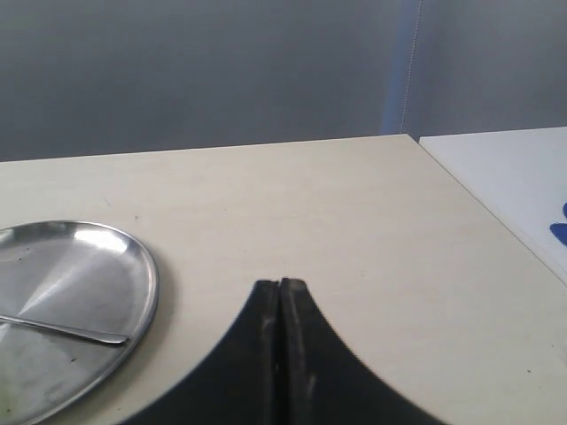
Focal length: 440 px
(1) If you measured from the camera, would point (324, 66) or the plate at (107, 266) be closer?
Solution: The plate at (107, 266).
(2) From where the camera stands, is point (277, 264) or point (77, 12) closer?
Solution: Point (277, 264).
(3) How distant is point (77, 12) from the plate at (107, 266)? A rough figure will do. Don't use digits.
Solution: Fifty-four centimetres.
